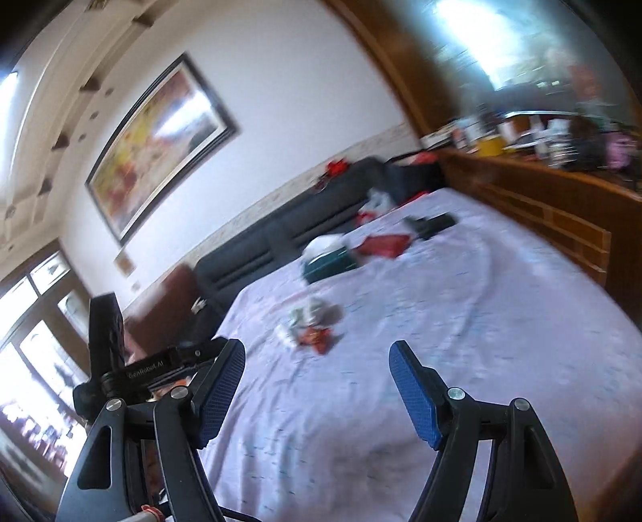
### Estimate the distance between the camera and the spot at pixel (x=377, y=348). [millimetres] Leave out the unit.
381

### By how much does the camera's distance to the spot at pixel (x=332, y=216) exceed its distance to the spot at pixel (x=493, y=181) in millimetres? Leave out the unit.
995

### What's the depth of the spot at pixel (x=129, y=127) in this frame in millimetres? Leave out the unit.
1515

### Is the distance from the camera to the spot at pixel (x=193, y=397) greater than the distance to the spot at pixel (x=486, y=363)? Write 1 for yes and 0 for no.
0

### Estimate depth: the spot at pixel (x=306, y=321). [millimetres] Leave out the unit.
525

